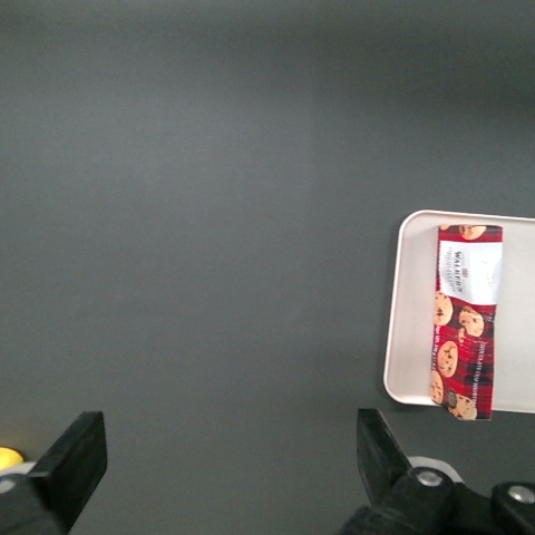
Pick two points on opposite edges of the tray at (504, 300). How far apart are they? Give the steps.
Actual span ~ 26.6 cm
Edges: (497, 409), (511, 218)
Span in pixels = sqrt((511 - 497)**2 + (409 - 218)**2) = 192 px
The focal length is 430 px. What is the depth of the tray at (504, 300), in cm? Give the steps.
Distance from the camera = focal length * actual span / span in pixels = 430 * 26.6 / 192 = 59.6 cm
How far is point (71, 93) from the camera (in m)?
0.56
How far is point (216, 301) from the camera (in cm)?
59.1
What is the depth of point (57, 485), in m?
0.12
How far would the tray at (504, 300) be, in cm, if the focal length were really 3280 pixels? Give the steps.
Distance from the camera = focal length * actual span / span in pixels = 3280 * 26.6 / 192 = 454.4 cm
